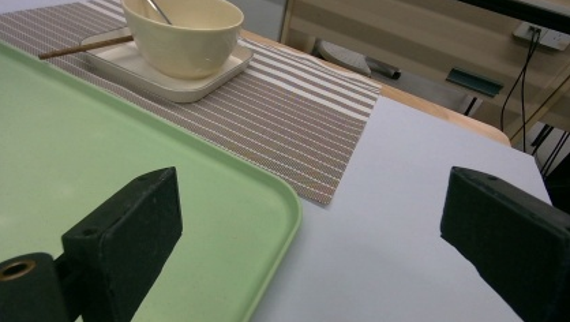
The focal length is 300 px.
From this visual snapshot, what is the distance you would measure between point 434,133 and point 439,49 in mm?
1075

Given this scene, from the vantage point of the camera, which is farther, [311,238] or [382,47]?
[382,47]

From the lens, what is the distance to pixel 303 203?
0.232 metres

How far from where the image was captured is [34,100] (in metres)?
0.251

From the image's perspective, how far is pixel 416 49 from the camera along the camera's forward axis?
1268 mm

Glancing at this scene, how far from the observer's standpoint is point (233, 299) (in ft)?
0.542

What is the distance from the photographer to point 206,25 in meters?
0.357

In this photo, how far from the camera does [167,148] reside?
0.796 ft

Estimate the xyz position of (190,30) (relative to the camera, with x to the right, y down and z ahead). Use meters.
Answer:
(-0.086, -0.118, 0.268)

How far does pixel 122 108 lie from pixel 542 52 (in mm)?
1418

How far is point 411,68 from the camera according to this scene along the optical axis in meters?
1.324

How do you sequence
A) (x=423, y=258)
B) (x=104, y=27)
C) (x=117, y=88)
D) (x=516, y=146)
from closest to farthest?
(x=423, y=258)
(x=117, y=88)
(x=104, y=27)
(x=516, y=146)

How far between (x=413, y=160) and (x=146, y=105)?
0.891 feet

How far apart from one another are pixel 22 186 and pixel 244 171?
144mm

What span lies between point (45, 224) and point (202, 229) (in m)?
0.090

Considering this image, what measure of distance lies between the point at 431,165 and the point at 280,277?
20.9 cm

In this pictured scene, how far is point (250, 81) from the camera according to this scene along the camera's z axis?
35.9 centimetres

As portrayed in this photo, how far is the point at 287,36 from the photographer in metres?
1.467

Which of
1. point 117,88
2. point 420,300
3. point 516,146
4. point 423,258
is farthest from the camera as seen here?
point 516,146

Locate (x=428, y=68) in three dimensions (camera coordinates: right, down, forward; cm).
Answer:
(63.0, -40.4, 129.1)

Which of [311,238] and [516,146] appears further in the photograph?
[516,146]

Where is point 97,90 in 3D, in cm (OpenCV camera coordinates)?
(-16.7, -6.3, 26.3)

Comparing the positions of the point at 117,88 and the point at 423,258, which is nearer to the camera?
the point at 423,258
